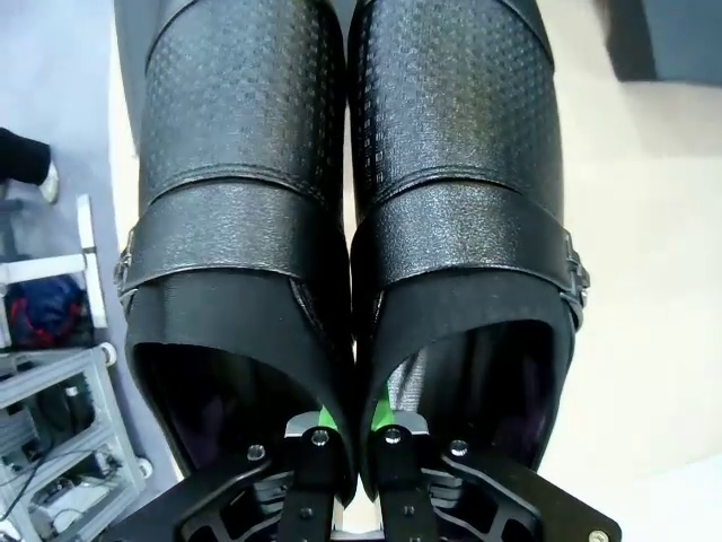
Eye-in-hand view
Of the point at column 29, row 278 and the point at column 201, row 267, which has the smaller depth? It's the point at column 201, row 267.
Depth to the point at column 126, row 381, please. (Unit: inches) The point at column 126, row 381 sits about 55.4 in away.
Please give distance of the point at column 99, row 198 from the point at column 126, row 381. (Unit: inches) It's about 28.3 in.
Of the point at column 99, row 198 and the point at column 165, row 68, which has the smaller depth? The point at column 165, row 68 is closest.
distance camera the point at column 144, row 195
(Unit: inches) It's about 4.5 in away.
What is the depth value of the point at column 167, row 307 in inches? It's about 3.7 in away.
